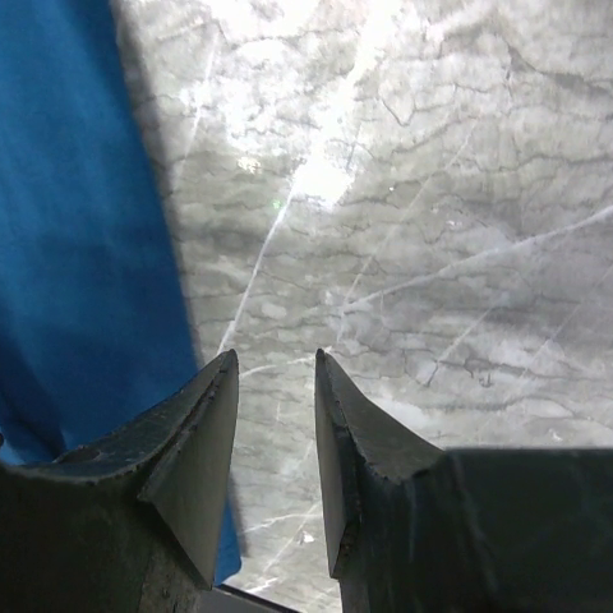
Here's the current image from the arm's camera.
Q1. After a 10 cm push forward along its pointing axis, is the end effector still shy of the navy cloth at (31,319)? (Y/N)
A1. N

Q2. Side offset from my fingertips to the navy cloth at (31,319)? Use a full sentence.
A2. Centering the tool tip on the navy cloth at (31,319) calls for a sideways translation of 4.7 in left.

